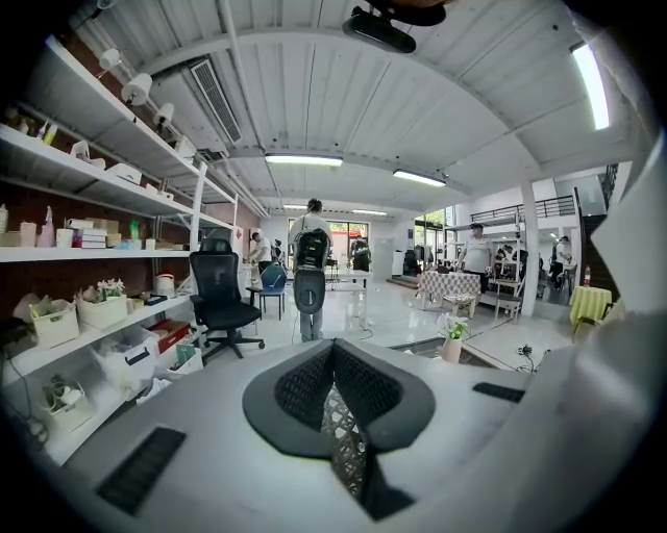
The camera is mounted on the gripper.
Question: Depth estimate for point (434,181), please. Report lengths in m. Answer in a sentence.
Answer: The distance from the camera to point (434,181) is 2.43 meters.

Question: How far is point (319,148) from me, looking through this camera in m? Answer in a sentence.
Answer: Point (319,148) sits 2.34 meters from the camera.

Question: Depth estimate for point (328,323), please. Report lengths in m. Answer in a sentence.
Answer: Judging by eye, point (328,323) is 2.24 meters from the camera.

Question: How far off is point (246,210) from whoever took this picture in m? Answer in a sentence.
Answer: Judging by eye, point (246,210) is 4.29 meters from the camera.

Question: Give me the direct distance from point (237,154) to point (313,211). Report lengths in m. Answer in a sentence.
Answer: In the real scene, point (237,154) and point (313,211) are separated by 2.05 meters, point to point.

